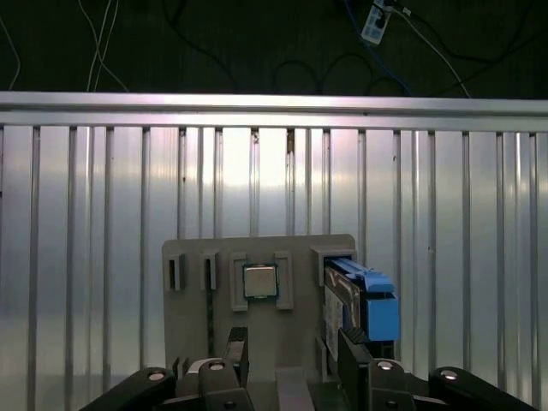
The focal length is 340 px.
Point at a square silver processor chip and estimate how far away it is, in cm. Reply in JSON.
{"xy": [259, 277], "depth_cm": 35.1}
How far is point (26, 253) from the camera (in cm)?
36.5
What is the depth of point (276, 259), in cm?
35.7
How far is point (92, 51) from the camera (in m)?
1.219
